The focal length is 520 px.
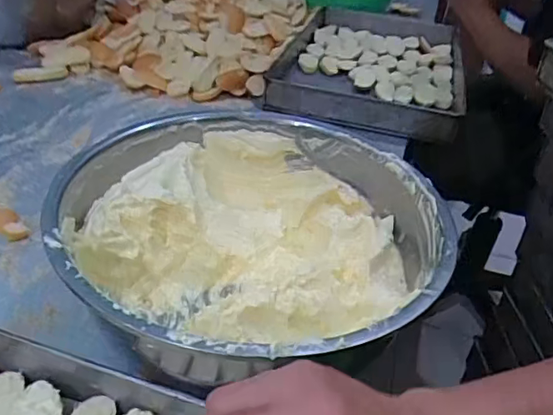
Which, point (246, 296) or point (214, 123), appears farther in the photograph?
point (214, 123)

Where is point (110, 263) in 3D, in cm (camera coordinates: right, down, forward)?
(-16.9, 5.7, 52.7)

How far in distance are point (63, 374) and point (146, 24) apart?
1.012 meters

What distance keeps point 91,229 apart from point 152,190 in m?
0.077

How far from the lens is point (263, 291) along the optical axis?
1.623 feet

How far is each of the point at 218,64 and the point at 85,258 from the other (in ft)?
2.340

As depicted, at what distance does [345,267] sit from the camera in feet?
1.896

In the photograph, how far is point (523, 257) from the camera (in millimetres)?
780

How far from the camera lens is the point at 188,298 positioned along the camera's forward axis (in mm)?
572

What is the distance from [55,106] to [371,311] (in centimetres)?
70.5

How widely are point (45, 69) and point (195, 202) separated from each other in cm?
63.6

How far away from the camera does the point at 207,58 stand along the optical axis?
1.129 m

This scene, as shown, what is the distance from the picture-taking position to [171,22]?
1.272 metres

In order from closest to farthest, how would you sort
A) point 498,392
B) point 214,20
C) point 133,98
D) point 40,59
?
1. point 498,392
2. point 133,98
3. point 40,59
4. point 214,20

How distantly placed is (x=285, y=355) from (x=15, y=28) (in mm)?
1133

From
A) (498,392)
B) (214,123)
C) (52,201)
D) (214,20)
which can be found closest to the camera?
(498,392)

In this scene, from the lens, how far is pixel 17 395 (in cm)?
43.2

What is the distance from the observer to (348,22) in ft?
4.668

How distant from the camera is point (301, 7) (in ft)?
4.548

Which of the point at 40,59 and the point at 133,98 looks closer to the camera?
the point at 133,98

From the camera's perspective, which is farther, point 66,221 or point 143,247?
point 143,247

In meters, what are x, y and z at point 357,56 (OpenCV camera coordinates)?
(0.189, -0.353, 1.227)

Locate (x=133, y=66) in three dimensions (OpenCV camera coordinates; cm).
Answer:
(-28.5, -28.1, 103.7)
